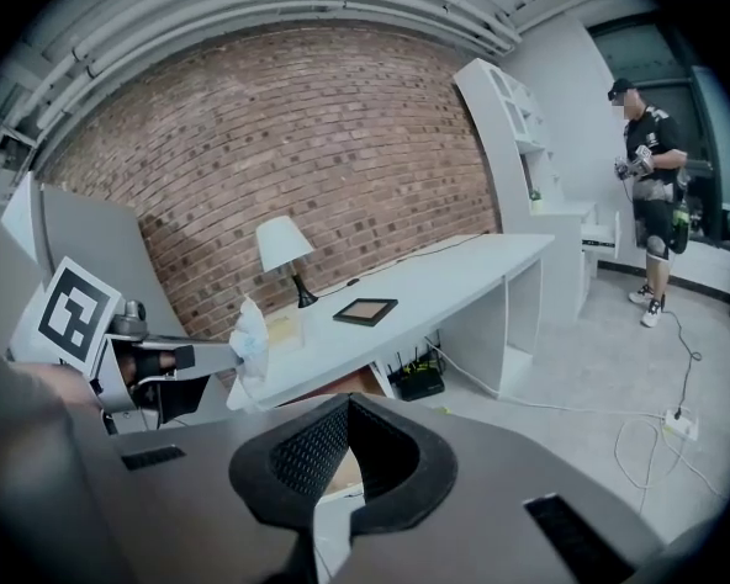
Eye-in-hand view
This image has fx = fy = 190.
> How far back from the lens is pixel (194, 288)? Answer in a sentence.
Pixel (194, 288) has a depth from the camera of 67.9 centimeters.
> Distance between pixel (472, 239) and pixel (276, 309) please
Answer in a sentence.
The segment joining pixel (472, 239) and pixel (276, 309) has a length of 105.9 centimeters.
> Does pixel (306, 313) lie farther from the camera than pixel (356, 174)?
no
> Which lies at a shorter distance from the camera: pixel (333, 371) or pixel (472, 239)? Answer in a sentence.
Comparing pixel (333, 371) and pixel (472, 239), the smaller distance from the camera belongs to pixel (333, 371).
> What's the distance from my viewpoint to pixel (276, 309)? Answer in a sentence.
In camera coordinates, pixel (276, 309) has a depth of 84.7 centimeters.
